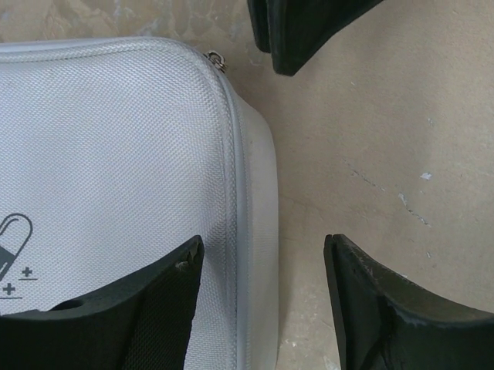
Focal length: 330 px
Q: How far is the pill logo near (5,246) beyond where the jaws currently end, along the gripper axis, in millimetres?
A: 10 mm.
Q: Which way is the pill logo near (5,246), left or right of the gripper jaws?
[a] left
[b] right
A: a
